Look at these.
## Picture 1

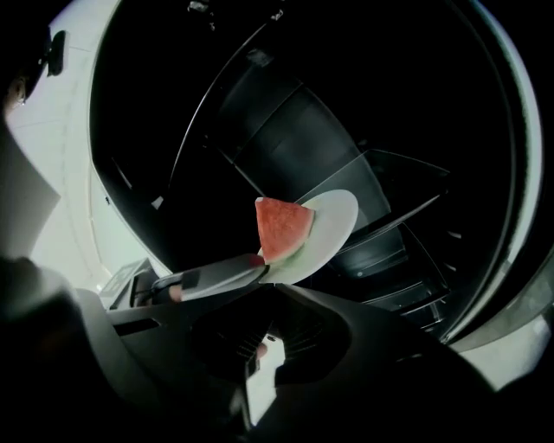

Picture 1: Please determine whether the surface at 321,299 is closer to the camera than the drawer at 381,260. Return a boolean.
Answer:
True
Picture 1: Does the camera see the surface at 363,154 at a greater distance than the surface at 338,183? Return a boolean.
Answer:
False
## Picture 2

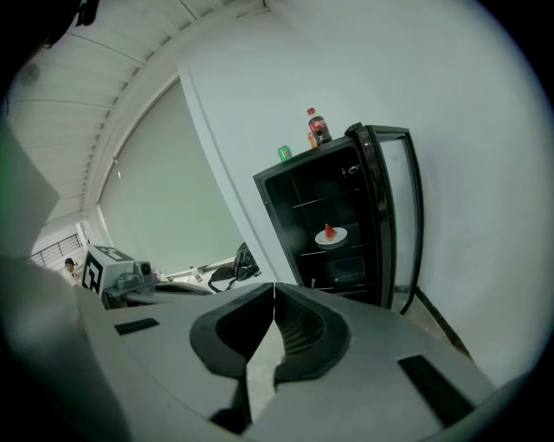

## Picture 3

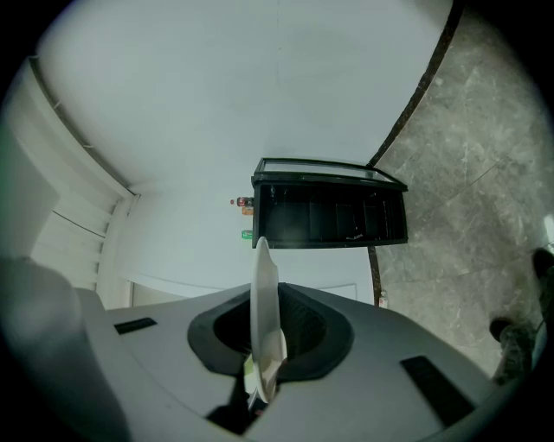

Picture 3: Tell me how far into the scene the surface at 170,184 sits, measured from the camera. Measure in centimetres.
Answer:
120.3cm
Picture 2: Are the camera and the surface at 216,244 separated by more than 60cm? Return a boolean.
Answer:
True
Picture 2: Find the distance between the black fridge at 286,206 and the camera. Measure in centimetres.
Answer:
57.7cm
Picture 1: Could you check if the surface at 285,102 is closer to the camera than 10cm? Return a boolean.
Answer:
False
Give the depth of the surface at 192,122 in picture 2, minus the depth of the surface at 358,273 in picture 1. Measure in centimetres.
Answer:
36.6cm
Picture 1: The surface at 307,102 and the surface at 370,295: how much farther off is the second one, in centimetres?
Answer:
14.5cm
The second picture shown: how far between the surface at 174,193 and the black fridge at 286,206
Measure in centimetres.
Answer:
122.3cm
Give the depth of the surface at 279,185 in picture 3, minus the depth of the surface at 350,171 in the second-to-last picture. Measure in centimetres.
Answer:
35.8cm
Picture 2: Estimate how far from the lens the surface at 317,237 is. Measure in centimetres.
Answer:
64.9cm
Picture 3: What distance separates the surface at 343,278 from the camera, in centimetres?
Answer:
95.8cm
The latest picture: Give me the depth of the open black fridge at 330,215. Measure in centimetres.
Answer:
100.7cm
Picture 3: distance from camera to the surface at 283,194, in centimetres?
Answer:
84.6cm
